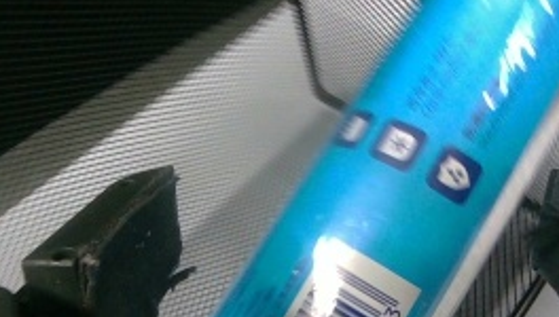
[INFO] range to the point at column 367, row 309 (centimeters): 10.7
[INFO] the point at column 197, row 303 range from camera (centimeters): 24.3
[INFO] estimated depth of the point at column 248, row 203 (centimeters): 27.6
